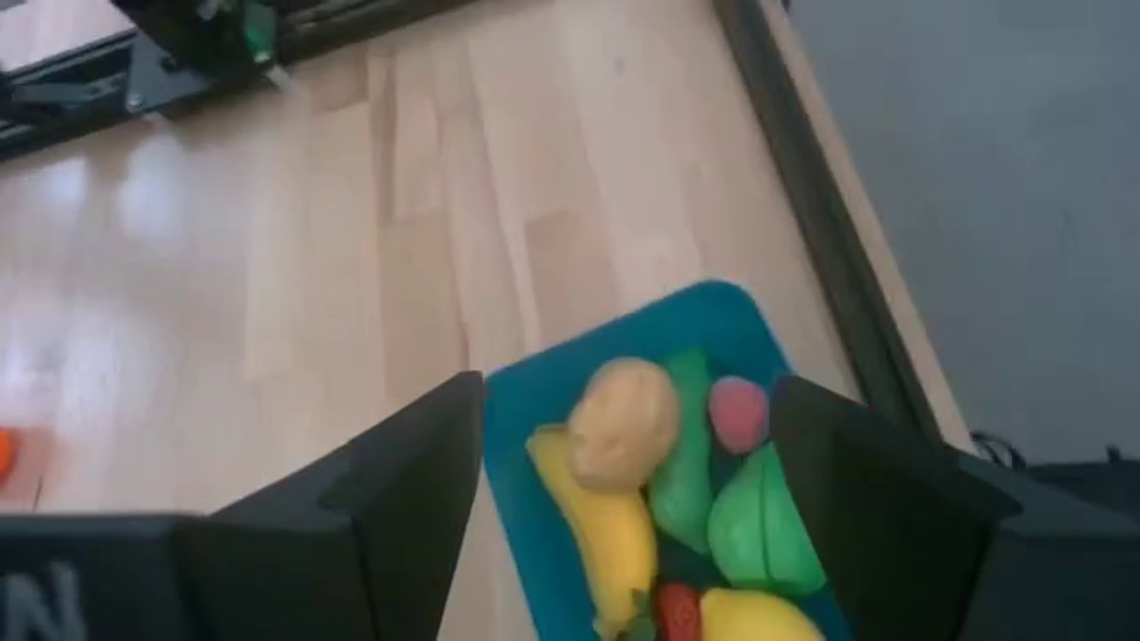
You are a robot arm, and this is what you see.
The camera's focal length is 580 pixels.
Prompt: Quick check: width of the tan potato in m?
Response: ~0.044 m

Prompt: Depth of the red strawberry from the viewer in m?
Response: ~0.233 m

